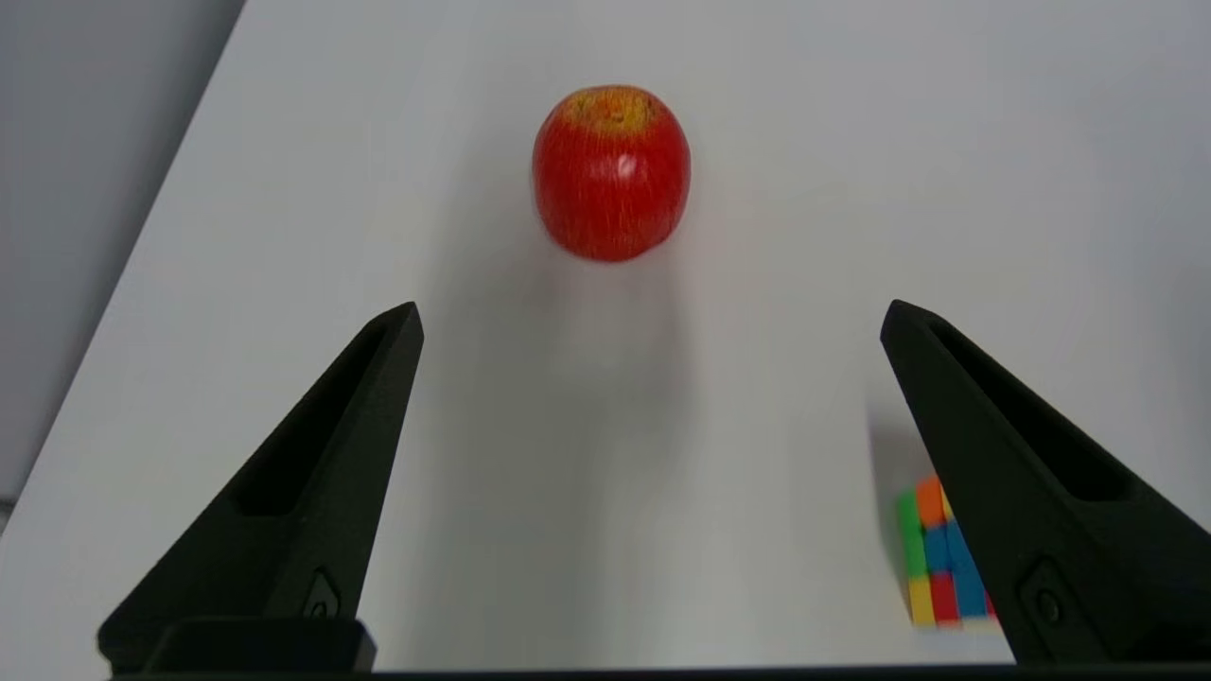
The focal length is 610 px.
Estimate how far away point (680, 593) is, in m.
0.250
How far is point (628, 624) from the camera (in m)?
0.244
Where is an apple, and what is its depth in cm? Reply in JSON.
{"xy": [611, 149], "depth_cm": 26.7}
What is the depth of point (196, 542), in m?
0.069
